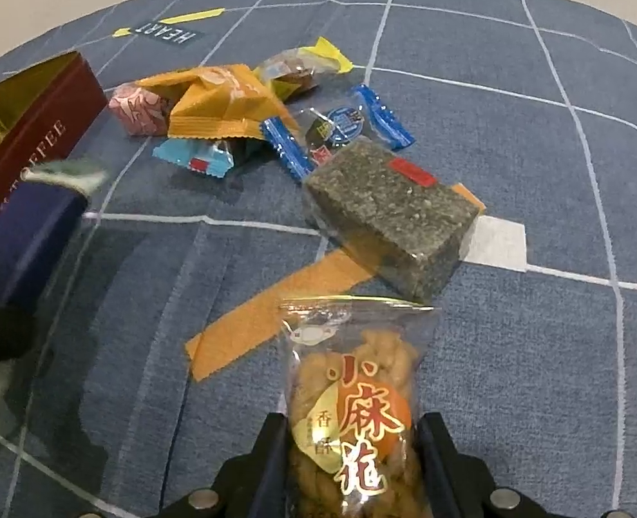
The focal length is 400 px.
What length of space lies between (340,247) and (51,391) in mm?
141

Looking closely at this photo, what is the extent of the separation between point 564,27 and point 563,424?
13.46 inches

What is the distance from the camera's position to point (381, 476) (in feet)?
0.298

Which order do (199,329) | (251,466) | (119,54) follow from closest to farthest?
(251,466) < (199,329) < (119,54)

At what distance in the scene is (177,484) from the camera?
11.5 cm

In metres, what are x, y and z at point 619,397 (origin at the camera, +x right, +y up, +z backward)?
(0.112, -0.048, -0.109)

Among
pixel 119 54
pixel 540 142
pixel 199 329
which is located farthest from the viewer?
pixel 119 54

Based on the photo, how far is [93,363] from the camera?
14.3 cm

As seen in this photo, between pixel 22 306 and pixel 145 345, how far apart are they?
0.053m

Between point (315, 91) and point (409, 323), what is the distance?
0.153 m

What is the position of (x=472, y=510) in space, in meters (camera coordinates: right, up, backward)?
(0.031, -0.050, -0.064)

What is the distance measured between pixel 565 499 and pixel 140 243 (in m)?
0.203

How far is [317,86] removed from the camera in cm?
22.0

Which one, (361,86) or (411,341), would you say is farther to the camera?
(361,86)

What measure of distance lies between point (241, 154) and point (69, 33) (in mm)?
485

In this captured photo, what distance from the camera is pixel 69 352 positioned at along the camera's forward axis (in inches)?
5.82

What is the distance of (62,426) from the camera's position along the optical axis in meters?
0.130

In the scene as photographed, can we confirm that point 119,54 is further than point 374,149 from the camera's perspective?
Yes

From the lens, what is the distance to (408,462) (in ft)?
0.306

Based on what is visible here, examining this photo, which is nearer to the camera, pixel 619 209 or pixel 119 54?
pixel 619 209

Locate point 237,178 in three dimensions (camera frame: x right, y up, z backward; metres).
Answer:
(-0.038, 0.039, -0.185)

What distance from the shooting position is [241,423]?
0.125 m

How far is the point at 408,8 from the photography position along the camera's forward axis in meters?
0.279
